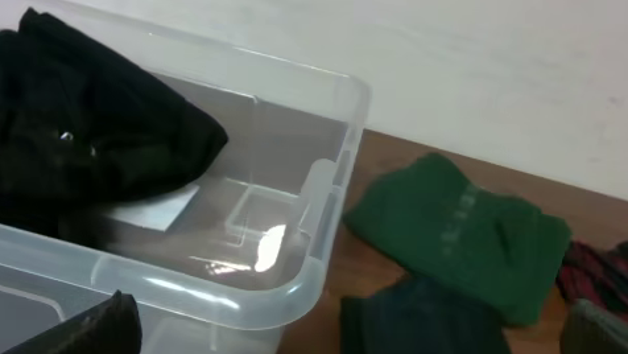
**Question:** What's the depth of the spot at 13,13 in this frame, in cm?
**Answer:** Roughly 38.9 cm from the viewpoint.

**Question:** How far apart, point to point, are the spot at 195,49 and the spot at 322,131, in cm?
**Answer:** My estimate is 13.0 cm.

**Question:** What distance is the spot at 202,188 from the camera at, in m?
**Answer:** 0.404 m or so.

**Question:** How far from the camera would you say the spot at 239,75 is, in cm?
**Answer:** Somewhere near 37.9 cm.

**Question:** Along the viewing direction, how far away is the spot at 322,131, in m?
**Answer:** Looks like 0.382 m.

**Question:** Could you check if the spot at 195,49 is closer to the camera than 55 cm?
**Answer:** yes

